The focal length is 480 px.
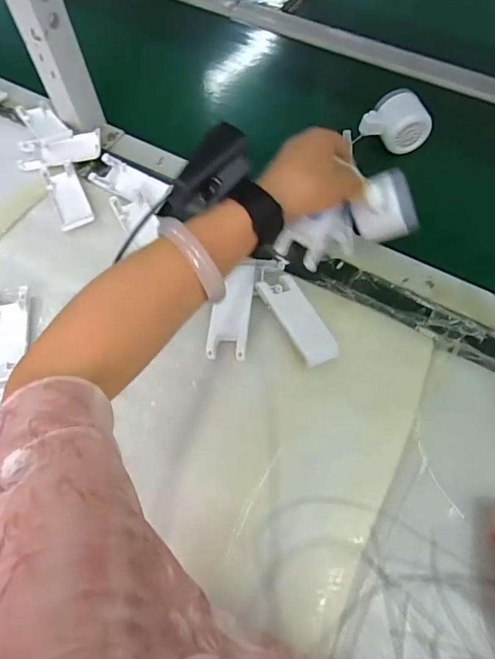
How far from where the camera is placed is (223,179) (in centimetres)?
34.2

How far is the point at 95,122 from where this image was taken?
61.5 cm

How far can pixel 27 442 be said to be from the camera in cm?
24.7

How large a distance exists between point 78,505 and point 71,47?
0.53 metres

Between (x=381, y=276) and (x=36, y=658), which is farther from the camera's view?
(x=381, y=276)

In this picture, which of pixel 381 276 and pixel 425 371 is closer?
pixel 425 371

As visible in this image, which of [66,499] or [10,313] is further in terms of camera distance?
[10,313]

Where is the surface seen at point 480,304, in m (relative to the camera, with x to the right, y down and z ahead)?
(0.239, -0.025, 0.489)

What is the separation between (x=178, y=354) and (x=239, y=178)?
19.1 cm

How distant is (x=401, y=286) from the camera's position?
0.51 meters

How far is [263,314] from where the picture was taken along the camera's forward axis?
18.80 inches

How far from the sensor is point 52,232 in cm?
53.8

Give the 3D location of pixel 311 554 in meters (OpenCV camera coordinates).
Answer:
(0.051, 0.177, 0.376)

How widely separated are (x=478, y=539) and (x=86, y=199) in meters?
0.53

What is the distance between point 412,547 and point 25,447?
30.7 cm

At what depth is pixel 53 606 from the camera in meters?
0.18

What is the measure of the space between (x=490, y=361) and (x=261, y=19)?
0.66 metres

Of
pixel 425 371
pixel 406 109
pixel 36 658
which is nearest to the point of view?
pixel 36 658

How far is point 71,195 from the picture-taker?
56.9 centimetres

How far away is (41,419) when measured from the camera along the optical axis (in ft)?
0.84

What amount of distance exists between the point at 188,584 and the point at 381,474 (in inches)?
8.81

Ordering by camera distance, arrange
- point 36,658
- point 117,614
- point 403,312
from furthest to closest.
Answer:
point 403,312
point 117,614
point 36,658

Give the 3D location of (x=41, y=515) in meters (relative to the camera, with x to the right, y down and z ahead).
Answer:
(-0.091, 0.083, 0.212)
